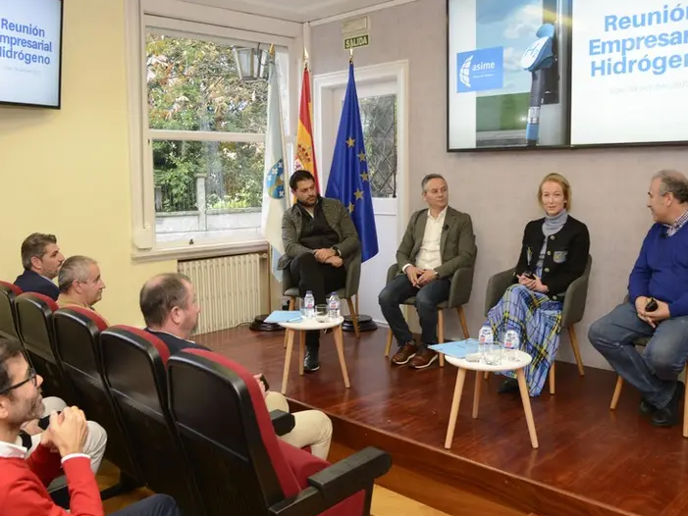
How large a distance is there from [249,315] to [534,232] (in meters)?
2.75

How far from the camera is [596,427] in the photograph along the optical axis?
334 centimetres

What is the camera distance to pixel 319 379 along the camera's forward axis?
4.22 metres

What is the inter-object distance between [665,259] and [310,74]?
362cm

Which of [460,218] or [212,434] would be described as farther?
[460,218]

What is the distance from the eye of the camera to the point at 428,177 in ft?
15.2

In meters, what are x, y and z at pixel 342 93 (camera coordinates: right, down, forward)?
(-0.02, -1.45, 5.96)

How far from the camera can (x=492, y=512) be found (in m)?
2.85

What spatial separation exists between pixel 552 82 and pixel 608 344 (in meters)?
1.81

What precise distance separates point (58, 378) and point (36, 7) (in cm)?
265

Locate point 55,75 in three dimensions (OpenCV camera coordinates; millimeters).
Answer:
(-1931, -1225, 4467)

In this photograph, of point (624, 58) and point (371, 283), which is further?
point (371, 283)

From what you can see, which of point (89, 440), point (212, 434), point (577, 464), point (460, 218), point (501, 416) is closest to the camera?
point (212, 434)

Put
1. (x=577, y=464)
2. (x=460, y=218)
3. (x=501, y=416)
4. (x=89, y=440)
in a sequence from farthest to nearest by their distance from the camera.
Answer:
(x=460, y=218), (x=501, y=416), (x=577, y=464), (x=89, y=440)

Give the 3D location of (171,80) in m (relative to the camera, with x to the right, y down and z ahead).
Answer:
(-1.38, -1.41, 5.34)

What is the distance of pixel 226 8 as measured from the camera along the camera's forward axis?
544cm

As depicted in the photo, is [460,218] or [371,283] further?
[371,283]

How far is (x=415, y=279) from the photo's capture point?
14.5 ft

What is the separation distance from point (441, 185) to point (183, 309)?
8.32 feet

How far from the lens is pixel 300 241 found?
15.8 feet

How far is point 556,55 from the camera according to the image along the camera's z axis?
14.2ft

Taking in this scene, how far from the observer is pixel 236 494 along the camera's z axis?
6.23 ft

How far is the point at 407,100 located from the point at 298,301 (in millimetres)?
1786
